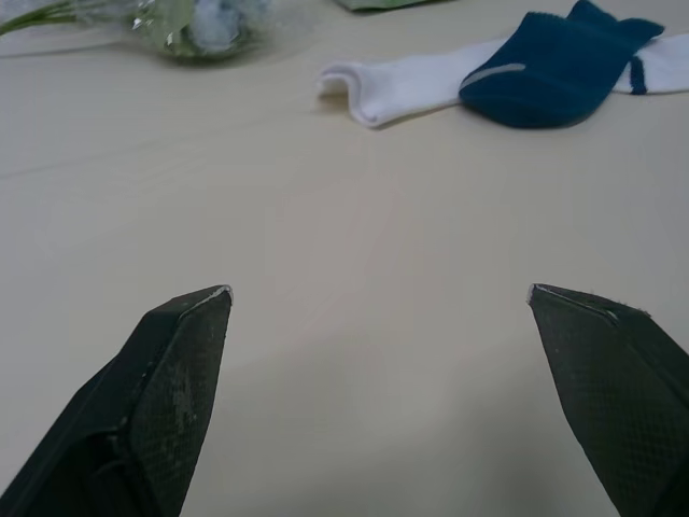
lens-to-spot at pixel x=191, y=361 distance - 7.5 centimetres.
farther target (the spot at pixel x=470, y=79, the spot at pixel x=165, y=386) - The spot at pixel x=470, y=79.
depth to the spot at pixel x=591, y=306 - 7.9 centimetres.
